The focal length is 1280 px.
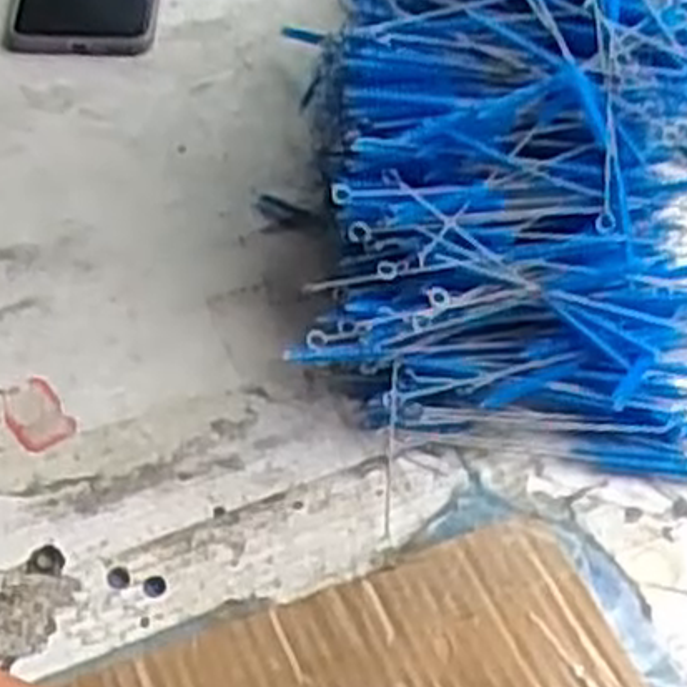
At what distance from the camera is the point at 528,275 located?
0.530 m

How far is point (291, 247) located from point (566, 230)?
0.135 meters

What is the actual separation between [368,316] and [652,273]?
0.124 meters

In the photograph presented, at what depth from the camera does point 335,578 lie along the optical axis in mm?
488

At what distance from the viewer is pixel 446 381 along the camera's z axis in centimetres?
52.5

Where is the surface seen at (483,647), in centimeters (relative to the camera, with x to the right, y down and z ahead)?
(5.1, 11.2, 46.6)

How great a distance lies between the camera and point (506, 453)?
0.527 meters

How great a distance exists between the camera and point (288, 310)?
0.574 metres

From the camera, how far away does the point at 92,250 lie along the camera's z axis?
59.6cm

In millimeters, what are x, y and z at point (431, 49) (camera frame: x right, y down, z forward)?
(37, -124, 546)

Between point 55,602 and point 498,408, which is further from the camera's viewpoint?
point 498,408

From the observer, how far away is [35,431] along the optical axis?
1.727 ft

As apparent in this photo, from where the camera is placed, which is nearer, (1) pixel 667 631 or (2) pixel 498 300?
(1) pixel 667 631

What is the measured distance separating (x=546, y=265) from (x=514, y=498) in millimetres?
97

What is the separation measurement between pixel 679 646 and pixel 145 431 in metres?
0.227

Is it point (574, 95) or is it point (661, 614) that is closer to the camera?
point (661, 614)

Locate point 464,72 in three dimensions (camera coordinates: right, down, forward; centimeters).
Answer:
(5.1, -11.5, 54.8)

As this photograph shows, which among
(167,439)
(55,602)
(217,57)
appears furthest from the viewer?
(217,57)

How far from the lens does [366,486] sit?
51.6 centimetres

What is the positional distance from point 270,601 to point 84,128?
11.34 inches

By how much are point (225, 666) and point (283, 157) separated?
0.282 m

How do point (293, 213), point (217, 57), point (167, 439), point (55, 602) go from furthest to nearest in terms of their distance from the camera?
1. point (217, 57)
2. point (293, 213)
3. point (167, 439)
4. point (55, 602)

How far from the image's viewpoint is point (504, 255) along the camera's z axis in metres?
0.531
